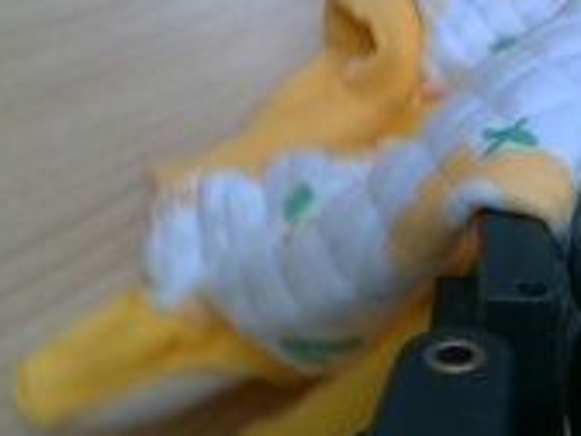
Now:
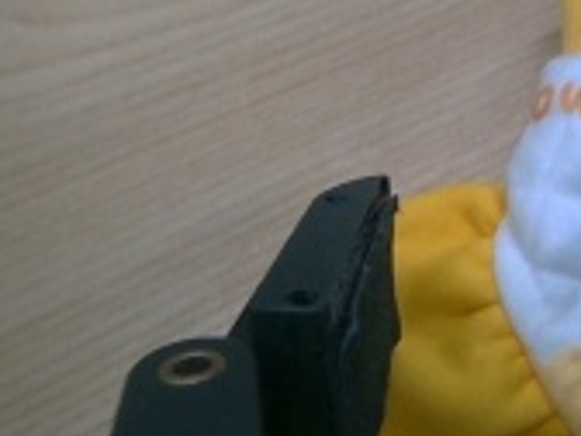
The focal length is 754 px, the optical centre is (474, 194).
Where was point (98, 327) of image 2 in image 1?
out of view
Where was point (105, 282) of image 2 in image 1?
out of view
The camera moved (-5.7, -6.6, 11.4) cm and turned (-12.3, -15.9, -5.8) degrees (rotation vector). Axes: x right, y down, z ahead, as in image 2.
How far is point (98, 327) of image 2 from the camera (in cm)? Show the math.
In image 1: out of view, so can't triangulate
Depth: about 12.5 cm
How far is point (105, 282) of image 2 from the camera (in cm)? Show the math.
In image 1: out of view, so can't triangulate
Depth: about 12.8 cm
